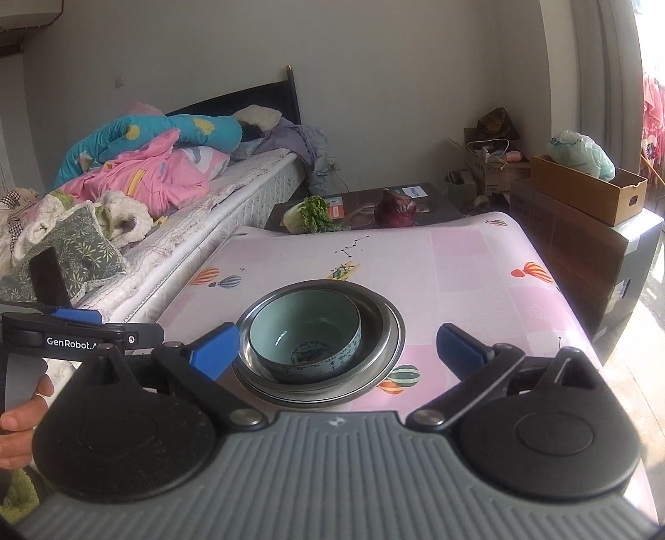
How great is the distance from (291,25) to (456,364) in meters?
2.115

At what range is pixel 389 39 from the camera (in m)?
1.556

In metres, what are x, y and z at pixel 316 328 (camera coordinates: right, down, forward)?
(-0.023, 0.087, 0.354)

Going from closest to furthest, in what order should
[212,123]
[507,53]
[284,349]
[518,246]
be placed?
[284,349] < [518,246] < [212,123] < [507,53]

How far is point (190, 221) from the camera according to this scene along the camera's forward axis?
0.764 m

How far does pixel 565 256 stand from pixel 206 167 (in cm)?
137.2

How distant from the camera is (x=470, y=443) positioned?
1.81 inches

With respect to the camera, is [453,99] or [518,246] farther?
[453,99]

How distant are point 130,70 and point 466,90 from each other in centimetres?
249.6

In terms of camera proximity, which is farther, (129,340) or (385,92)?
(385,92)

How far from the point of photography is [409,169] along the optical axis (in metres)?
1.942

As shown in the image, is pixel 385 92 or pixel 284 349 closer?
pixel 284 349

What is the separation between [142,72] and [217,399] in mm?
2674

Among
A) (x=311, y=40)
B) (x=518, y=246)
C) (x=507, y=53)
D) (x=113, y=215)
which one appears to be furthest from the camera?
(x=311, y=40)

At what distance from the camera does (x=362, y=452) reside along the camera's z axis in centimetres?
4.7

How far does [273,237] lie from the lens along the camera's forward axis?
697mm

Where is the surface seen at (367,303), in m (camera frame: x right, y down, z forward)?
(0.035, 0.057, 0.353)

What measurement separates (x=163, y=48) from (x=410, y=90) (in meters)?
1.816

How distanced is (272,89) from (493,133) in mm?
1383

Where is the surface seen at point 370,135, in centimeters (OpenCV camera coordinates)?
(21.7, -75.2, 187.4)

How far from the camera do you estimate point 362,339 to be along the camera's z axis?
0.307 m

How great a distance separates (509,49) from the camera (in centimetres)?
130.3

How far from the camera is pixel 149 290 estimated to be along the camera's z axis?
567 millimetres
